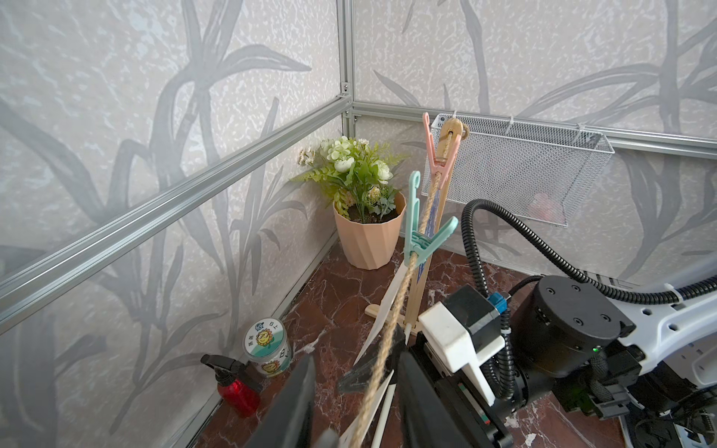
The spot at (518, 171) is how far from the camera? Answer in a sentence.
That's 63.5 cm.
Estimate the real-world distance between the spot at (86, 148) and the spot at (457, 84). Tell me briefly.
About 69.1 cm apart.
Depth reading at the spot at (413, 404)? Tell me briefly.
7.1 cm from the camera.
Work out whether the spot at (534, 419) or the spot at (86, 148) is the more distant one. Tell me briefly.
The spot at (534, 419), I'd say.
